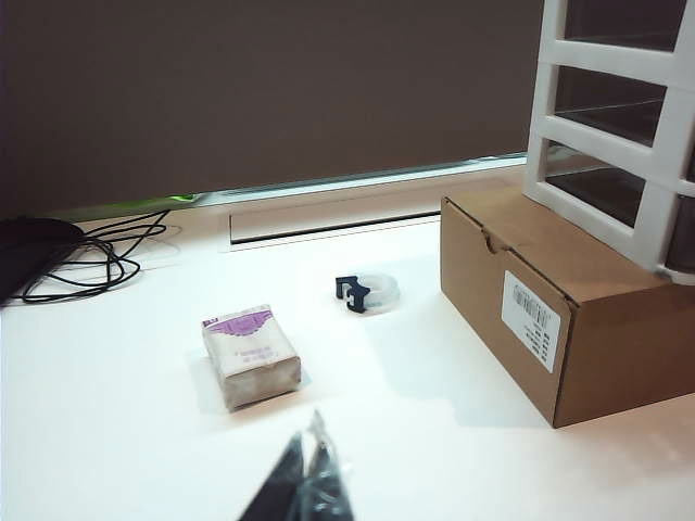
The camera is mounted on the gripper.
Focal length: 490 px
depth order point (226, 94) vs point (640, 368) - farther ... point (226, 94)
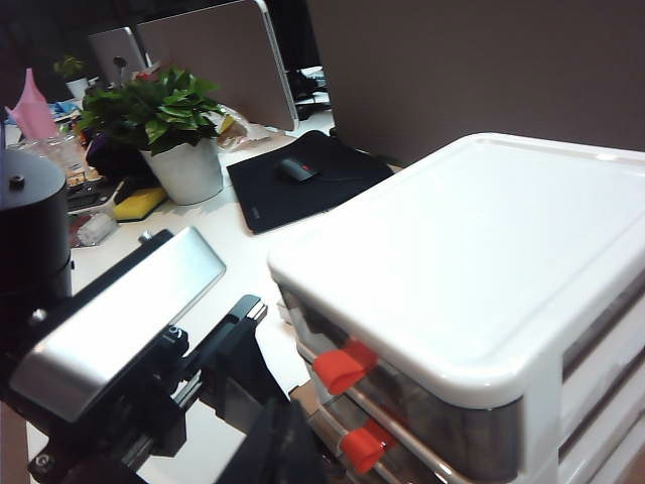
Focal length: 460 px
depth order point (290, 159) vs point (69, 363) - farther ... point (290, 159)
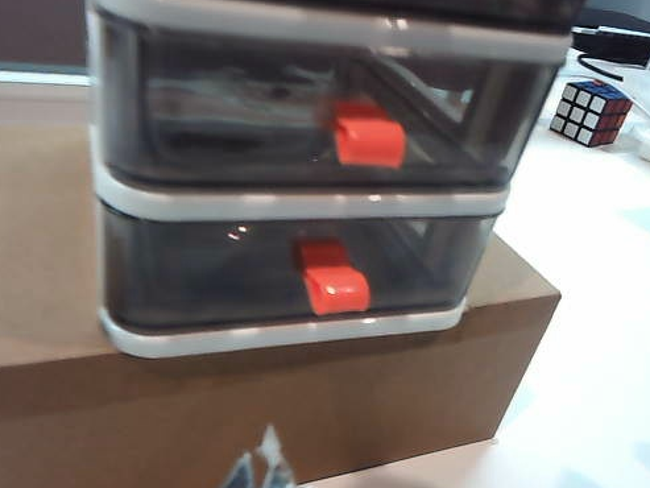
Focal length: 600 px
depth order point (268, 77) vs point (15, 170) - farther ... point (15, 170)
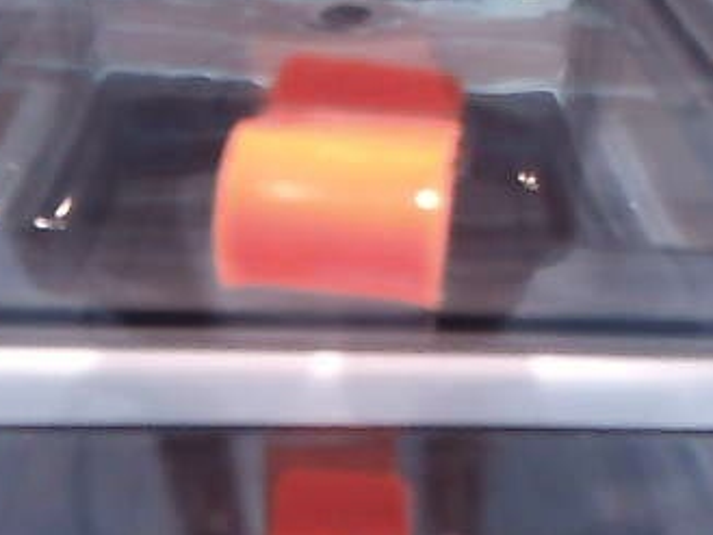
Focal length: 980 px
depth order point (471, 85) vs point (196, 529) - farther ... point (196, 529)
